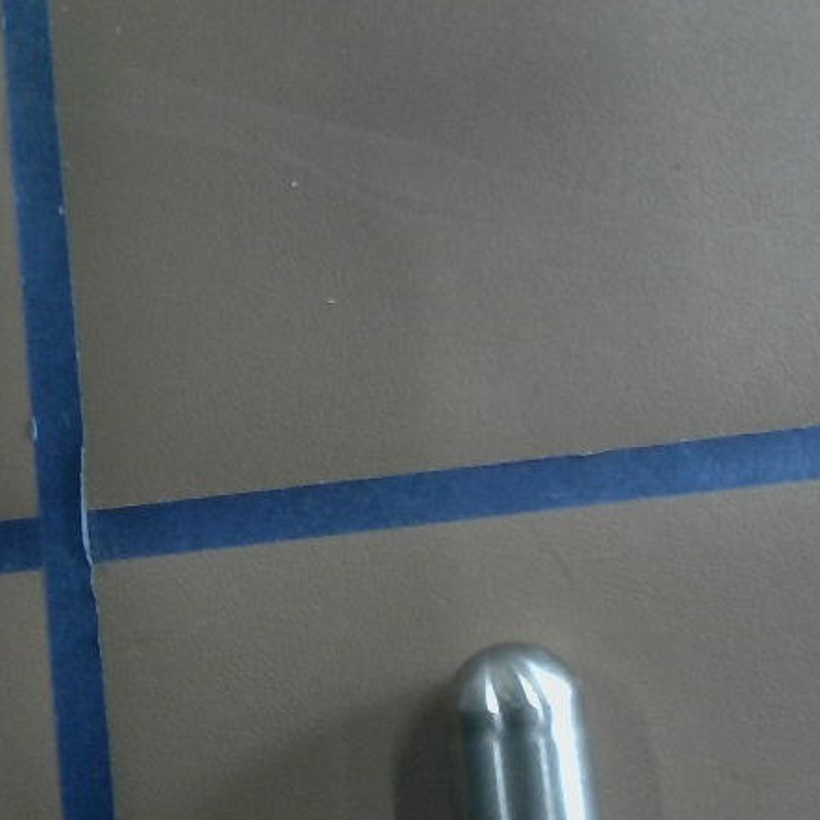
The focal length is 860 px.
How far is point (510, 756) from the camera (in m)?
0.141
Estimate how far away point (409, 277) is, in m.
0.165
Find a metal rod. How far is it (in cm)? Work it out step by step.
Position in the image: (523, 758)
Edges: (457, 779), (587, 760)
Apparent size = √((587 - 457)² + (779 - 760)²) = 131 px
Physical size ≈ 2.3 cm
Depth = focal length × physical size / apparent size = 860 × 2.3 / 131 = 15.1 cm
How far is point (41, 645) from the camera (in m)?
0.161
